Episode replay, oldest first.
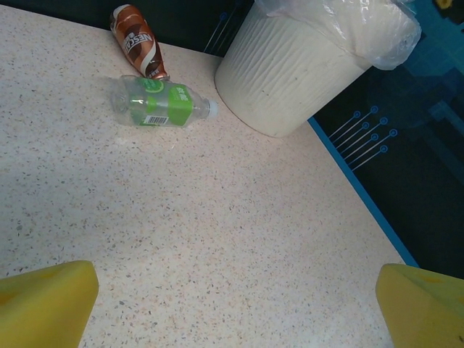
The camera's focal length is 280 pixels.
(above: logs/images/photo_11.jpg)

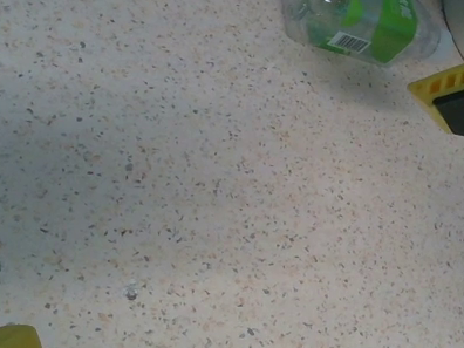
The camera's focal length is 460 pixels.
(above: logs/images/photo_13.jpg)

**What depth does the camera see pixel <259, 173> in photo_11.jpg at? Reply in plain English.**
Pixel <259, 173> in photo_11.jpg sits about 50.5cm away.

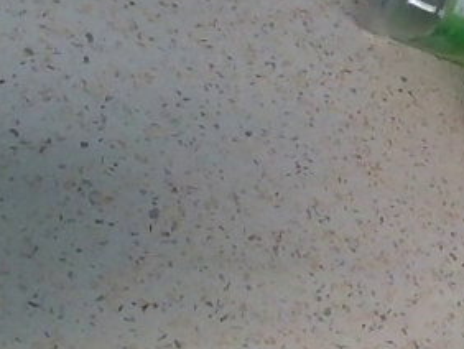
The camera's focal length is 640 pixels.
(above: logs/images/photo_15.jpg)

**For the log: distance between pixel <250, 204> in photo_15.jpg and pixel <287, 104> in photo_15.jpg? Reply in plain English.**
Approximately 6.1cm.

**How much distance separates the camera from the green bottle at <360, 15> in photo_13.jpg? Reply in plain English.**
34.6cm or so.

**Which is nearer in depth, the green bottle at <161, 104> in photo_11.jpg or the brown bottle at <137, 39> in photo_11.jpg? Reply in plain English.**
The green bottle, I think.

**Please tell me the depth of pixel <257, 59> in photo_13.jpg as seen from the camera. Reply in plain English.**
It's 34.8cm away.

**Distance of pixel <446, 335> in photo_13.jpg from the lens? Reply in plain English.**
About 32.2cm from the camera.

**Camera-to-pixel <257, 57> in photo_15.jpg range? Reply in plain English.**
32.4cm, roughly.

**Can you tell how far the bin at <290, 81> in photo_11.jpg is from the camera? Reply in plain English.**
Looks like 48.0cm.

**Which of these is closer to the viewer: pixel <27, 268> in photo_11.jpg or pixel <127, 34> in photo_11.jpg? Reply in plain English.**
It looks like pixel <27, 268> in photo_11.jpg is nearer.

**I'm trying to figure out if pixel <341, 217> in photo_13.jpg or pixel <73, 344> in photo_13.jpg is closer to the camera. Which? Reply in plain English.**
The closer one is pixel <73, 344> in photo_13.jpg.

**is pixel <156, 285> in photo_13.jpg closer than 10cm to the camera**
No

